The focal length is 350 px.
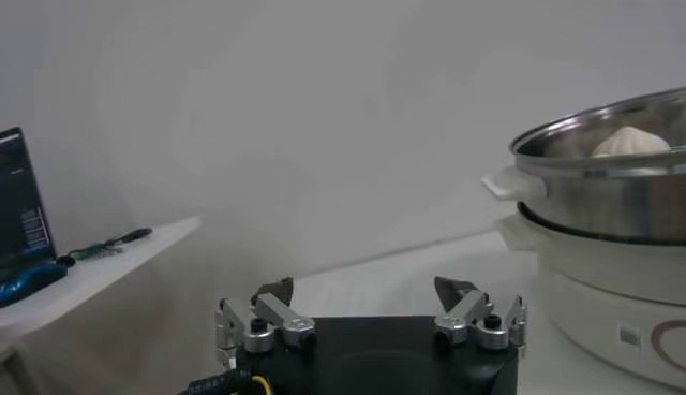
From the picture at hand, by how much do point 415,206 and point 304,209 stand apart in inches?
9.14

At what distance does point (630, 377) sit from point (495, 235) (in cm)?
37.7

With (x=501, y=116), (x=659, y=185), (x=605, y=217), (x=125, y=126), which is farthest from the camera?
(x=125, y=126)

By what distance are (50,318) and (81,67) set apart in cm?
57.4

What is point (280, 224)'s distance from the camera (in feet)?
2.52

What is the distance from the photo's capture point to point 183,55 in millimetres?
695

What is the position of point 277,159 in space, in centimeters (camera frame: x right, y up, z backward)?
(-14.4, 8.6, -73.0)

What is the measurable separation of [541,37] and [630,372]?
0.55m

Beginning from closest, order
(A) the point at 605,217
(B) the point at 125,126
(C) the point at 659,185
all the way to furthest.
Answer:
(C) the point at 659,185 → (A) the point at 605,217 → (B) the point at 125,126

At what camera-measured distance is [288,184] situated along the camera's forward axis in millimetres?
741

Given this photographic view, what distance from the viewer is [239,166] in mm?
742

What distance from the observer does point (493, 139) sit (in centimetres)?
68.3

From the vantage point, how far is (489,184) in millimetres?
389

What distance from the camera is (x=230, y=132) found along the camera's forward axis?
2.380 feet

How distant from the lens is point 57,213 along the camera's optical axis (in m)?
0.81

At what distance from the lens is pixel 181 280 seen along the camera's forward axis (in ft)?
2.72

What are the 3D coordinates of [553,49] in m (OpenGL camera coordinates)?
(0.378, 0.274, -0.635)

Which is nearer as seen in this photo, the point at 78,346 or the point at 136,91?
the point at 136,91

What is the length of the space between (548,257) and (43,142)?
0.99m

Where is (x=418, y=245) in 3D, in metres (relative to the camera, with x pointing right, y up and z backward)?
(0.153, -0.094, -0.747)

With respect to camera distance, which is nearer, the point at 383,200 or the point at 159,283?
the point at 383,200

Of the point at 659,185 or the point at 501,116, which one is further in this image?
the point at 501,116

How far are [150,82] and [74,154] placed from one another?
252 millimetres
